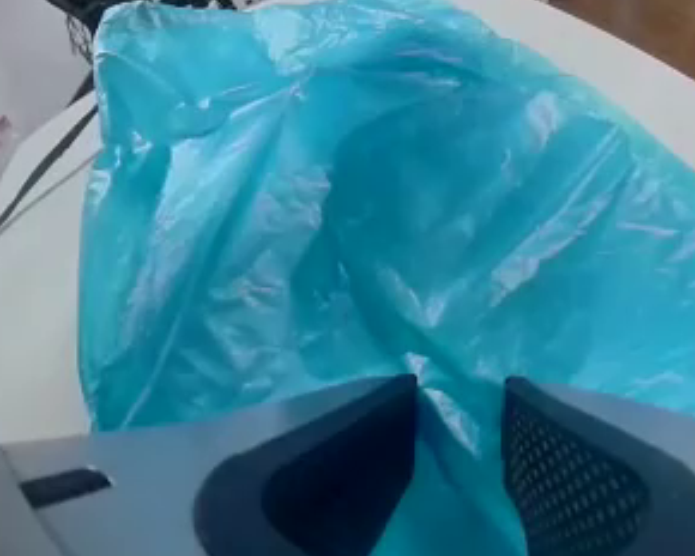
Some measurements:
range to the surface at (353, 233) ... 14.6 cm.
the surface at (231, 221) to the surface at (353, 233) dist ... 6.0 cm.
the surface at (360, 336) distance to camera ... 13.4 cm.
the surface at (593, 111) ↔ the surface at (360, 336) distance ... 13.7 cm.
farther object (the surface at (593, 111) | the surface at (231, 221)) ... The surface at (231, 221).
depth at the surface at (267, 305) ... 15.1 cm.
